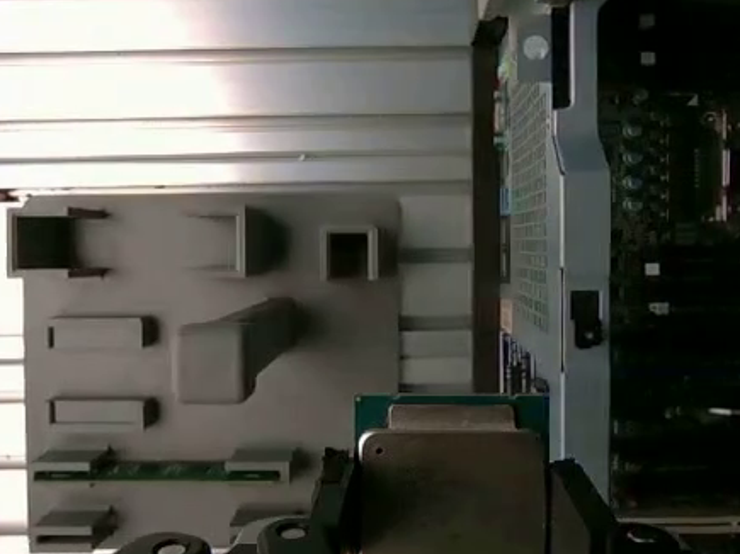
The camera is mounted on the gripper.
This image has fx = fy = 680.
i need the depth for the spot at pixel x=216, y=525 Answer: 402 mm
Not the pixel distance, the real one: how far is the spot at pixel x=426, y=542 from the spot at pixel x=14, y=230? Answer: 298 mm
What is the distance between the spot at pixel x=222, y=361 and the spot at pixel x=574, y=92, measured point to point? Answer: 161 mm
The spot at pixel x=426, y=542 — depth? Answer: 150 mm
100 mm: is the spot at pixel x=574, y=92 farther than that from the camera? Return a boolean. Answer: true
